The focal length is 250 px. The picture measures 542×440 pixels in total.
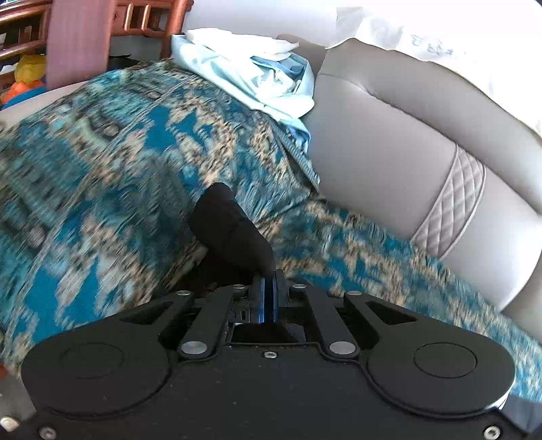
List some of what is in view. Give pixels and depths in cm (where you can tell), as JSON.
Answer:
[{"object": "patterned cover", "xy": [118, 152], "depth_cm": 21.0}, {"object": "black pants", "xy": [230, 230]}, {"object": "wooden chair", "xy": [142, 17], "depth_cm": 59.8}]

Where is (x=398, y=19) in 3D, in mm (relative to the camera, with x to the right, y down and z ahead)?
(288, -433, 384)

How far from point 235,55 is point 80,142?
370 millimetres

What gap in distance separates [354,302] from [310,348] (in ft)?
0.106

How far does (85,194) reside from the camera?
175 millimetres

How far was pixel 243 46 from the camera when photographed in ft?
1.587

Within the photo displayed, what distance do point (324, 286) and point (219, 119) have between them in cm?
26.7

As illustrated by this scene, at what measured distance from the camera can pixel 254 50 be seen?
0.502m

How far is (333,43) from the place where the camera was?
1.494 feet

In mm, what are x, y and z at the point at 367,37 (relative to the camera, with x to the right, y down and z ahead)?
(204, -370, 407)

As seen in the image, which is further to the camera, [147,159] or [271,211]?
[271,211]

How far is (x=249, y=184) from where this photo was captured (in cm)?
35.0

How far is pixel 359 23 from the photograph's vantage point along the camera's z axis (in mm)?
409

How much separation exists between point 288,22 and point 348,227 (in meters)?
0.676

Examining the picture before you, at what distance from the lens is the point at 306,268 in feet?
1.086

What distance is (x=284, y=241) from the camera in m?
0.373

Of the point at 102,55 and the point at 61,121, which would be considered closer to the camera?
the point at 61,121

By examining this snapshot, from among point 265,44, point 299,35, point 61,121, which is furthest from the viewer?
point 299,35
